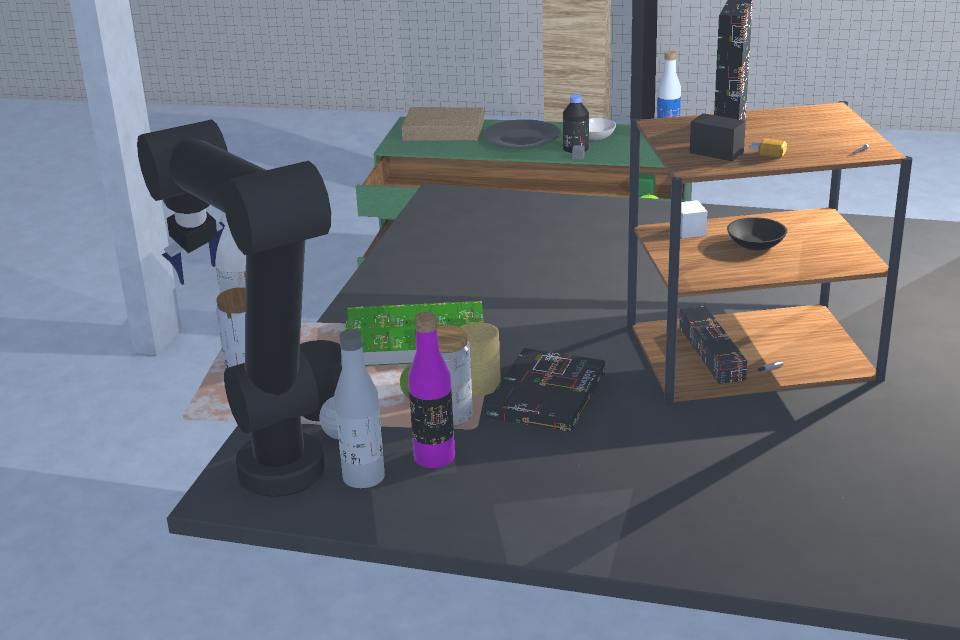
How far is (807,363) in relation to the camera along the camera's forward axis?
2139mm

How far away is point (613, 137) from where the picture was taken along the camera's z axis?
3559 mm

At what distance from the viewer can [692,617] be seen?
2583 millimetres

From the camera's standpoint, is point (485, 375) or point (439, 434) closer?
point (439, 434)

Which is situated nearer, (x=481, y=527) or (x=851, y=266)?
(x=481, y=527)

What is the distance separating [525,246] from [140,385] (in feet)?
4.292

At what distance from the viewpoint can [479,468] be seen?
193.1 centimetres

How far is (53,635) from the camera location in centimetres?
260.4

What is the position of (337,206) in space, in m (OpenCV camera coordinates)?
(-0.462, -0.368, 4.372)

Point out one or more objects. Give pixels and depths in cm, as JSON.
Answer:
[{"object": "bottle", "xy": [358, 417], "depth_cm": 184.3}, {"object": "box", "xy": [545, 389], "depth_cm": 206.9}]

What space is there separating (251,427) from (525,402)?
17.00 inches

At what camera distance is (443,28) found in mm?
4946

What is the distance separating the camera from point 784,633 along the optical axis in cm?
253.4

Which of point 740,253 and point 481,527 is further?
point 740,253

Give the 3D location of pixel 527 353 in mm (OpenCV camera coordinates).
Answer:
(76, 54, 2168)

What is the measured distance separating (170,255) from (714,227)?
0.856m

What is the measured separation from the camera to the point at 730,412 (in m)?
2.037

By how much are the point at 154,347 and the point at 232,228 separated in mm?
1977
